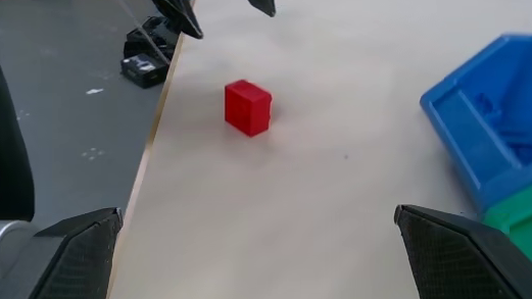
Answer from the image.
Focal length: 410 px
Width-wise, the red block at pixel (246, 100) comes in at 3.6 cm.
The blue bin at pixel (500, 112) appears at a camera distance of 28.0 cm.
